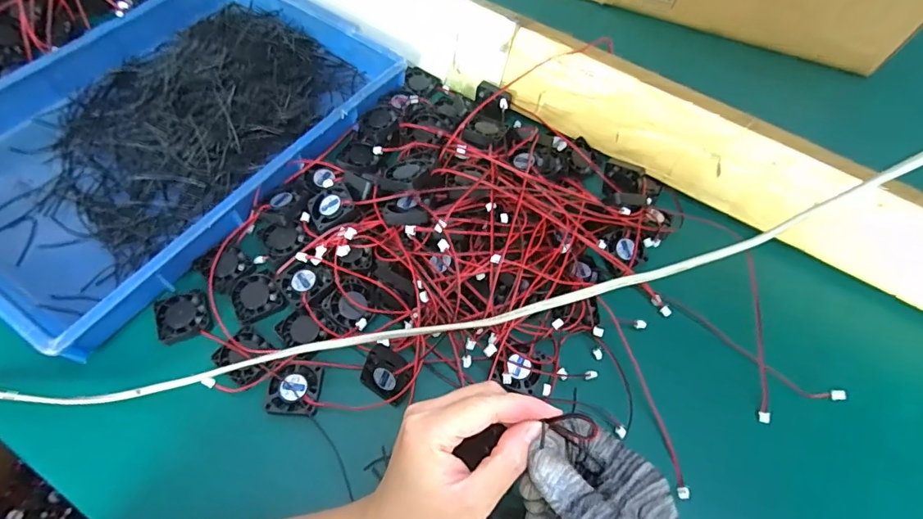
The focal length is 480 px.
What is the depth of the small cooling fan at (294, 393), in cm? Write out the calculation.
Opposite edges: (267, 390), (320, 390)
True size ~ 4.2 cm
Apparent size = 320 - 267 = 53 px
Depth = focal length * true size / apparent size = 480 * 4.2 / 53 = 38.0 cm
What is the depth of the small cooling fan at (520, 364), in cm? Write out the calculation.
Opposite edges: (530, 344), (506, 389)
True size ~ 4.2 cm
Apparent size = sqrt((530 - 506)**2 + (389 - 344)**2) = 51 px
Depth = focal length * true size / apparent size = 480 * 4.2 / 51 = 39.5 cm
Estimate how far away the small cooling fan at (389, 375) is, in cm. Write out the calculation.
Opposite edges: (366, 357), (407, 385)
True size ~ 3.9 cm
Apparent size = sqrt((407 - 366)**2 + (385 - 357)**2) = 50 px
Depth = focal length * true size / apparent size = 480 * 3.9 / 50 = 37.4 cm
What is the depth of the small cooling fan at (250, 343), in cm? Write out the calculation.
Opposite edges: (264, 337), (227, 374)
True size ~ 4.2 cm
Apparent size = sqrt((264 - 227)**2 + (374 - 337)**2) = 52 px
Depth = focal length * true size / apparent size = 480 * 4.2 / 52 = 38.8 cm
